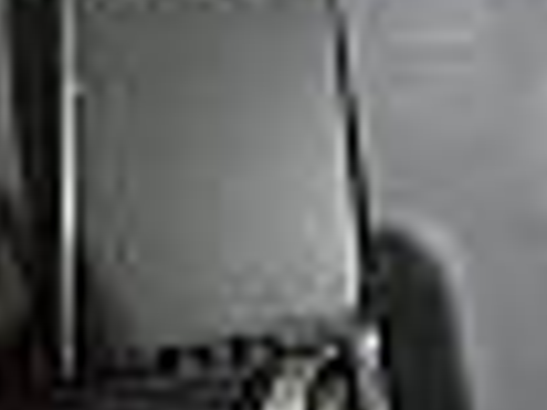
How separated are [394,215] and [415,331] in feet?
0.172

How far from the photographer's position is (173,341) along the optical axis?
0.501m

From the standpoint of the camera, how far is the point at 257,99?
50.8 centimetres

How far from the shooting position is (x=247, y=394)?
14.37 inches

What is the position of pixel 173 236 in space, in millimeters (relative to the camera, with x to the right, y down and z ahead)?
(-53, 17, 514)

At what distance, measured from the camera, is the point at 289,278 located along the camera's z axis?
47.4 cm

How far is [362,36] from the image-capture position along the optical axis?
17.45 inches

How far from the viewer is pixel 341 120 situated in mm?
478

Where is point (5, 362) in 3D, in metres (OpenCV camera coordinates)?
(-0.120, 0.072, 0.437)

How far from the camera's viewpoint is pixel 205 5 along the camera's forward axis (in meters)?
0.539

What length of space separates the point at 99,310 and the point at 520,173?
0.247 metres

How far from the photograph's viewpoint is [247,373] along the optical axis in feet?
1.240

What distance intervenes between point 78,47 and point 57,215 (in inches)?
4.06

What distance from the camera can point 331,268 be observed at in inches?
18.20

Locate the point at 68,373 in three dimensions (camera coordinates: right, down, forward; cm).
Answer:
(-11.0, 9.1, 51.9)

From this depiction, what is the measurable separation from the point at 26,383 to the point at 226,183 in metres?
0.142
